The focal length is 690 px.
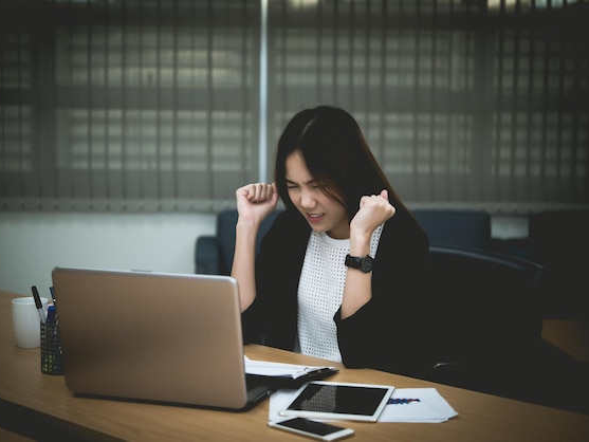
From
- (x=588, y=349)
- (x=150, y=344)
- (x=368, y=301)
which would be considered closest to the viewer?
(x=150, y=344)

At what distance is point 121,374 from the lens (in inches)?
43.7

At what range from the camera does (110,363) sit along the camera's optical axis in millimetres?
1113

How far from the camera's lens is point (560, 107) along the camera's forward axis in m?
3.78

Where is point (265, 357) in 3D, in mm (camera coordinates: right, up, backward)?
(-58, -276, -1394)

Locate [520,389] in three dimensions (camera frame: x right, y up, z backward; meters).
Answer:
(0.54, -0.40, -1.64)

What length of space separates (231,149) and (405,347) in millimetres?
2325

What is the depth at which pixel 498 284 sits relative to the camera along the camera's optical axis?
5.24ft

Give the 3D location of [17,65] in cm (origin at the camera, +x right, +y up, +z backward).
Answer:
(-146, 82, -362)

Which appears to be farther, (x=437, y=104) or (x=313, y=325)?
(x=437, y=104)

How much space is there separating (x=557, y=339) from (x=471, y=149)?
153 cm

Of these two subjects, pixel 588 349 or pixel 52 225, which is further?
pixel 52 225

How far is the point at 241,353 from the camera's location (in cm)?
104

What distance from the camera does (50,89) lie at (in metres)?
3.64

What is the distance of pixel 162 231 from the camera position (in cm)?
377

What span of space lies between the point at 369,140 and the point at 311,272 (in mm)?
2080

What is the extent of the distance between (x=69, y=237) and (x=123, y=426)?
9.55 ft

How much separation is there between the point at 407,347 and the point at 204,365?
2.19 ft

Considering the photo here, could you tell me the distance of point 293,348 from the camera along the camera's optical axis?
175 centimetres

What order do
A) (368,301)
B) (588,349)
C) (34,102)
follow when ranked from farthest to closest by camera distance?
(34,102) > (588,349) > (368,301)

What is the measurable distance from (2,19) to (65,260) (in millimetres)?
1310

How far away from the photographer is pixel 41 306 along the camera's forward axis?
1.42m

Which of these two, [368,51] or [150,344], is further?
[368,51]
